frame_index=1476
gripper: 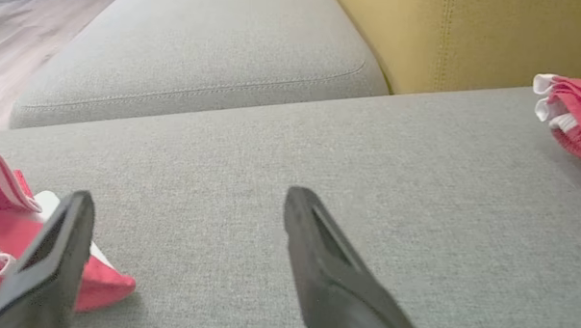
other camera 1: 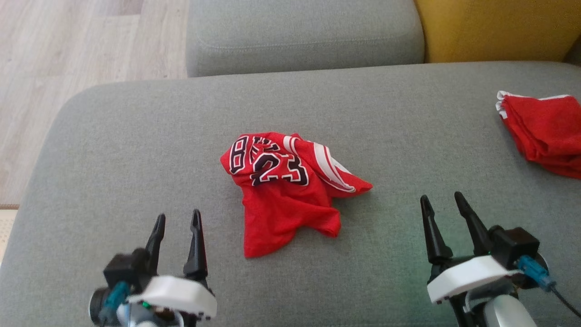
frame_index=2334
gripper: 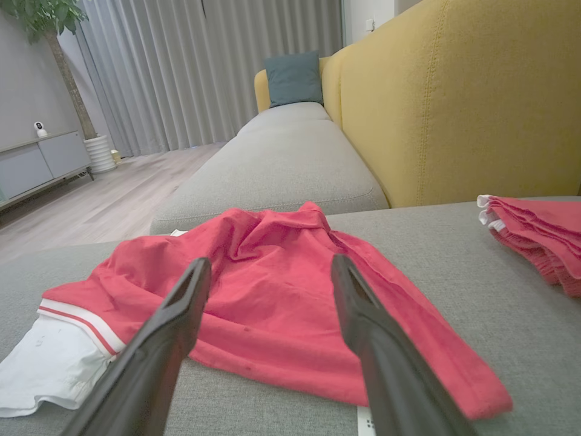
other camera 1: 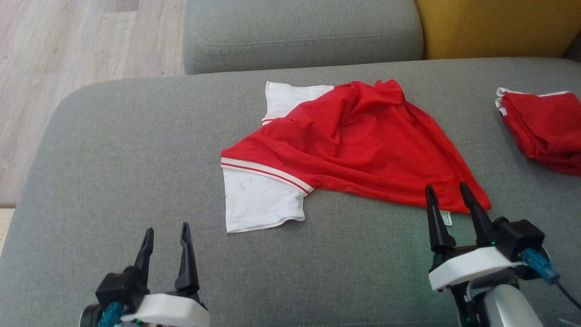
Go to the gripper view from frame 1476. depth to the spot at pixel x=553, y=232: 28.7 centimeters
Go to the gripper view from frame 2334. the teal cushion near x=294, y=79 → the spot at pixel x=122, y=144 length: 251.9 centimeters
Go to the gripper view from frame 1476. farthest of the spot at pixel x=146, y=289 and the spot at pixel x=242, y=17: the spot at pixel x=242, y=17
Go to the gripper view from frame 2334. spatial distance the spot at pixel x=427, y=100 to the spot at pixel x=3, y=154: 272.1 centimeters
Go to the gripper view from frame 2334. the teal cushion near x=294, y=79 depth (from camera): 260.2 centimeters
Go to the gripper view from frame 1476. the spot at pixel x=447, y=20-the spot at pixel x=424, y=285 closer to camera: the spot at pixel x=424, y=285
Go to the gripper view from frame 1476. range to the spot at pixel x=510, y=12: 55.8 centimeters
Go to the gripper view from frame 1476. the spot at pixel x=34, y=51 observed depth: 208.2 centimeters
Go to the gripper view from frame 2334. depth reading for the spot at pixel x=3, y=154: 196.9 centimeters
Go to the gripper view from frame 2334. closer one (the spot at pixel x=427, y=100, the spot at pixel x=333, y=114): the spot at pixel x=427, y=100
